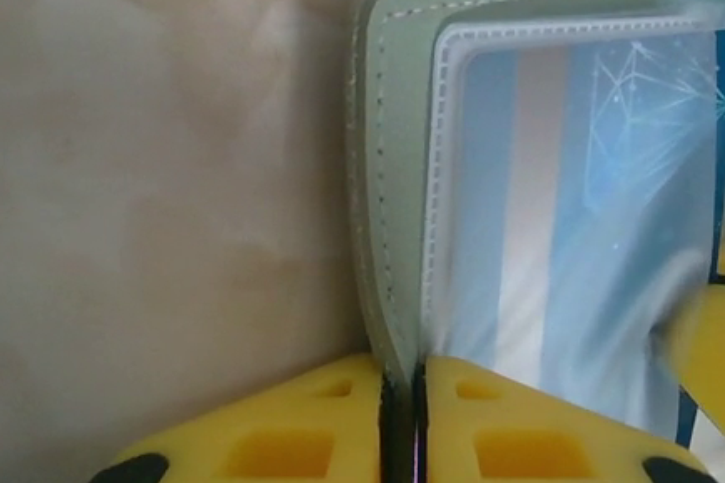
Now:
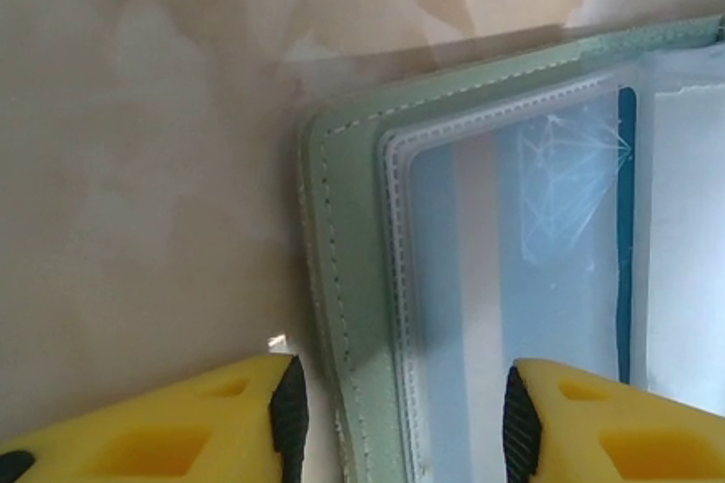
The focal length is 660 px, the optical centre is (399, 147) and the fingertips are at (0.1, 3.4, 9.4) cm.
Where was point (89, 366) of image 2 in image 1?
[42, 409]
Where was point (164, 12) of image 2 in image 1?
out of view
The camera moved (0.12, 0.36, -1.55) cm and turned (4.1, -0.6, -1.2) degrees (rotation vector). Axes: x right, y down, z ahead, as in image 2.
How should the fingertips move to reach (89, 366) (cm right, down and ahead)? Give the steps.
Match in image 1: (42, 409)
Lens distortion: small
Without the rotation = (42, 409) rotated by (-4.1, 0.6, 1.2) degrees = (34, 456)
Disparity in y = 456 - 366 = 90 px
Pixels from centre = 456 - 147 = 309 px
Depth = (focal length · move down - pixels from centre · move ahead) / disparity = (660 · 0.36 - 309 · (-1.55)) / 90 = (237.6 - (-478.95)) / 90 = 716.55 / 90 = 8.0 cm
Right of the camera = (x - centre x) · depth / focal length = (89 - 399) · 8.0 / 660 = -3.8 cm
Down from the camera = (y - centre y) · depth / focal length = (366 - 147) · 8.0 / 660 = 2.7 cm
Offset = (right, down, depth) - fingertips = (-3.8, 2.7, 8.0) - (0.1, 3.4, 9.4) = (-3.9, -0.7, -1.4) cm
If I closed now, would that point be between the fingertips? maybe
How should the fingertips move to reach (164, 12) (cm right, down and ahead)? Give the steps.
Match in image 1: out of view, so can't triangulate
Depth by eye ≈ 7.7 cm
Right of the camera = (x - centre x) · depth / focal length = (164 - 399) · 7.7 / 660 = -2.7 cm
Down from the camera = (y - centre y) · depth / focal length = (12 - 147) · 7.7 / 660 = -1.6 cm
Offset = (right, down, depth) - fingertips = (-2.7, -1.6, 7.7) - (0.1, 3.4, 9.4) = (-2.8, -5.0, -1.7) cm
If I closed now, would that point be between the fingertips? no
